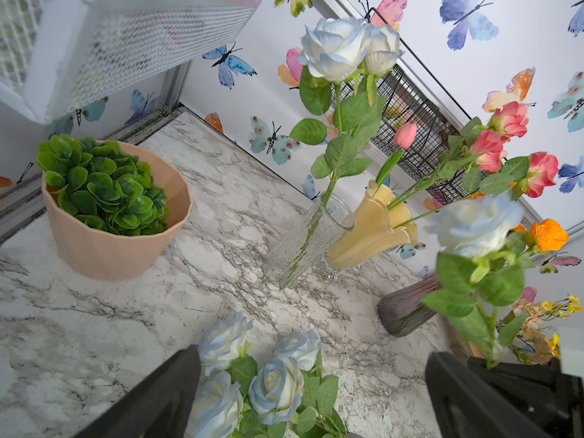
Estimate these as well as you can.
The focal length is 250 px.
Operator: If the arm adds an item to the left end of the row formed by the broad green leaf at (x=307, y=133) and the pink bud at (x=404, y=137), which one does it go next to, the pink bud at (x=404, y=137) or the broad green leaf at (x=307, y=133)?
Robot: the broad green leaf
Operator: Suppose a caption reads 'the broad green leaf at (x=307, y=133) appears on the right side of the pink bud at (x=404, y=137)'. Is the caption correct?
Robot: no
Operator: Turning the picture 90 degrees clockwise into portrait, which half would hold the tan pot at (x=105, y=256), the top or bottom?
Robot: top
